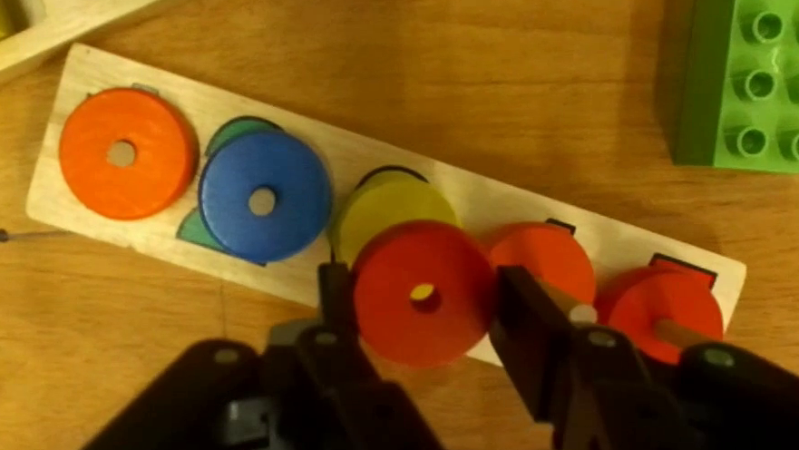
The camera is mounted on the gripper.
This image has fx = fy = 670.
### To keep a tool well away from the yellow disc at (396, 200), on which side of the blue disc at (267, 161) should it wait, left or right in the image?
Left

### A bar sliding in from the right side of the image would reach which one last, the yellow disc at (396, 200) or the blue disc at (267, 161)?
The blue disc

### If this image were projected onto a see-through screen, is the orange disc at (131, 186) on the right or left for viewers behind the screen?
Right

